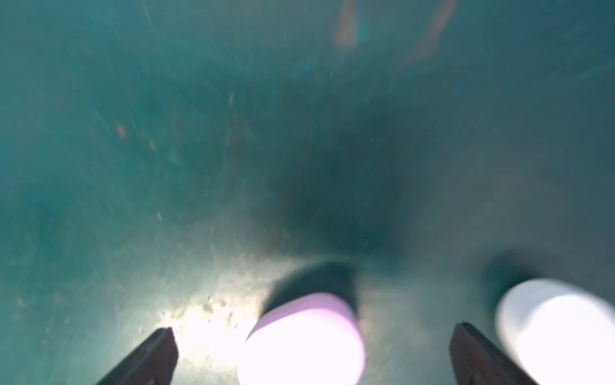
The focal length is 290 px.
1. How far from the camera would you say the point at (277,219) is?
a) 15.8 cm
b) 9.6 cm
a)
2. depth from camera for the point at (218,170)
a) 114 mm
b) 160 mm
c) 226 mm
b)
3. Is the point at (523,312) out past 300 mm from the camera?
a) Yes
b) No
b)
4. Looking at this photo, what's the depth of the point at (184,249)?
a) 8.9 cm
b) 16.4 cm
b)
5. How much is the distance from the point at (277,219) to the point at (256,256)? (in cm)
2.3 cm.
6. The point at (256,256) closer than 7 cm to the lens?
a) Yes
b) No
b)
